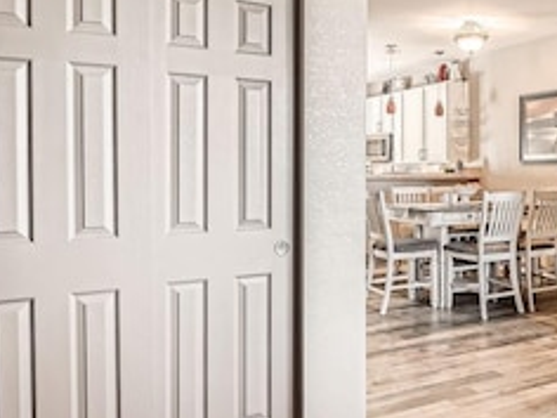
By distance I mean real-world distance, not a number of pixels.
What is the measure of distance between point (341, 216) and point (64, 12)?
1222 millimetres

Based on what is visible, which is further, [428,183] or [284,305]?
[428,183]

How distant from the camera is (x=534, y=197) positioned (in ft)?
19.7

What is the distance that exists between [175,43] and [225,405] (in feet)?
4.53

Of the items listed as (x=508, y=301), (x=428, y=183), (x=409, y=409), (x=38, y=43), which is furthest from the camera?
(x=428, y=183)

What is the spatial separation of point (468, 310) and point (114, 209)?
3.76 metres

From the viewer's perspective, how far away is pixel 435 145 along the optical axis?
824 centimetres

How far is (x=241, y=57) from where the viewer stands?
2591 mm

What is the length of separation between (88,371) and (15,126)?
85cm

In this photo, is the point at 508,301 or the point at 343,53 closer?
the point at 343,53

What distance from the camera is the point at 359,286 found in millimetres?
2820

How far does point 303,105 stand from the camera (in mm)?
2651

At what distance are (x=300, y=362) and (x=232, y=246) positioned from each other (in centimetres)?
56

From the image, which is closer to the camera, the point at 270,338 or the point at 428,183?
the point at 270,338

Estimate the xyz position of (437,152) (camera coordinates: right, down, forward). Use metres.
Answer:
(2.11, -0.75, 8.20)

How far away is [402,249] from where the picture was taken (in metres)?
5.50

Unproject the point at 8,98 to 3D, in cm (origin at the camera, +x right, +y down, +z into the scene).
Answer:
(-81, -36, 236)

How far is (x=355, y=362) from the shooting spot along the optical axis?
281 centimetres

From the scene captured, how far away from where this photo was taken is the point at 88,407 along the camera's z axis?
2.50m

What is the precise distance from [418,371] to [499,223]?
1.81 meters

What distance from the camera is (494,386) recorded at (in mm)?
3495

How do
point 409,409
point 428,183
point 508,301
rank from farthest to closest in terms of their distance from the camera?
point 428,183
point 508,301
point 409,409

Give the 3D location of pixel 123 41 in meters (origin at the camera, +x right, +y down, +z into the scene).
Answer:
(-0.50, -0.59, 2.44)
